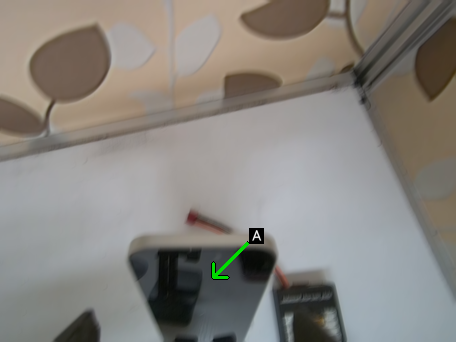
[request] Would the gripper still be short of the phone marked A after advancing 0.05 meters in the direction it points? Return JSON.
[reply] {"value": false}
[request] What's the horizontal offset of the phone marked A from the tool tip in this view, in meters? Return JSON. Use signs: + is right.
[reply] {"right_m": 0.011}
